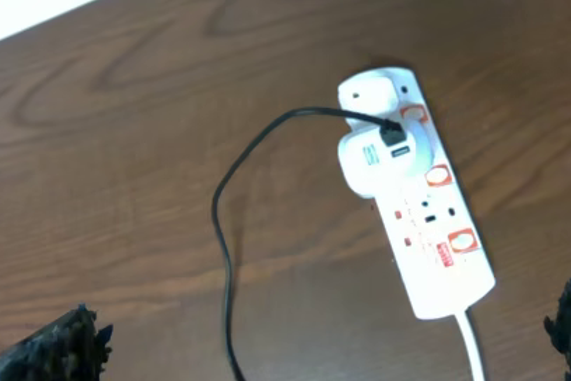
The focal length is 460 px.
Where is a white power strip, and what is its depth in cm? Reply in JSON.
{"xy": [396, 170], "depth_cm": 33.6}
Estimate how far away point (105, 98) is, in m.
0.474
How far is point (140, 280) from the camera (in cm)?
42.1
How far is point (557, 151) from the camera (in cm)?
36.6
